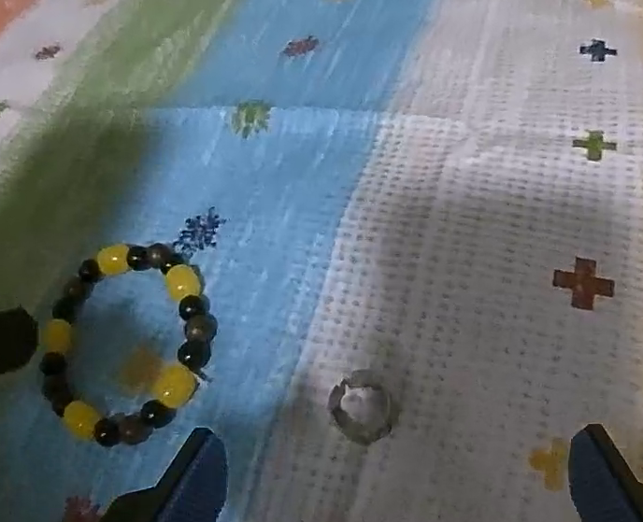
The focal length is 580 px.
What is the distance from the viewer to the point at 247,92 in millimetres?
259

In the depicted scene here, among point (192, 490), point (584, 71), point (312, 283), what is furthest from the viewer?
point (584, 71)

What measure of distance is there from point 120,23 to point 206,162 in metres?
0.164

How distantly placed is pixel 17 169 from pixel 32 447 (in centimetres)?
15.4

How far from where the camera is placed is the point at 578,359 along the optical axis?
0.155 meters

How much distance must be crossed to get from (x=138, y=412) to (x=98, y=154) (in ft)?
0.452

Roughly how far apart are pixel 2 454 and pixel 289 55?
0.216 metres

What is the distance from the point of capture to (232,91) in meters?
0.262

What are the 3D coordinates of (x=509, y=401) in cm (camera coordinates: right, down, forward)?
(5.3, 4.0, 15.5)

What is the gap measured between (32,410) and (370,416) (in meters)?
0.129

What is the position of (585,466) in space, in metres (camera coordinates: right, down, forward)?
(0.048, 0.038, 0.093)

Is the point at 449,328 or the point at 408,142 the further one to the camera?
the point at 408,142

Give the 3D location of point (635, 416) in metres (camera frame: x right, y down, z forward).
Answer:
(0.088, 0.044, 0.142)

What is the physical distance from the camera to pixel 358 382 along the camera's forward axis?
170mm

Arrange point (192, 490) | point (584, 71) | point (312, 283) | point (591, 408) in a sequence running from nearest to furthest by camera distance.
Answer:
point (192, 490)
point (591, 408)
point (312, 283)
point (584, 71)

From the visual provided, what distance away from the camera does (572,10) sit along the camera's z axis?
0.243 metres

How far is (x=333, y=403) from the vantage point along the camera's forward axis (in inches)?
6.65

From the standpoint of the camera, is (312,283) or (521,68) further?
(521,68)

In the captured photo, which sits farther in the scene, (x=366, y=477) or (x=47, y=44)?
(x=47, y=44)

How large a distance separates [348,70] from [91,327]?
0.506ft

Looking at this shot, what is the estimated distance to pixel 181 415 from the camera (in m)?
0.180

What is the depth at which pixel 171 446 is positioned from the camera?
0.175 metres

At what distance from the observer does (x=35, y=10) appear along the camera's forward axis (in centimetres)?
38.4
